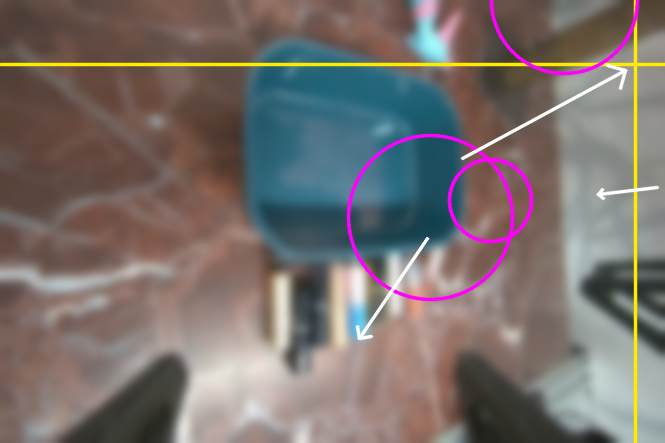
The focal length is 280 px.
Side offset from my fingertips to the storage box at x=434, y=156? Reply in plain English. Roughly 14.6 centimeters to the right.
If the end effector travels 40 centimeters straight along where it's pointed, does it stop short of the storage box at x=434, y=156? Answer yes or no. No
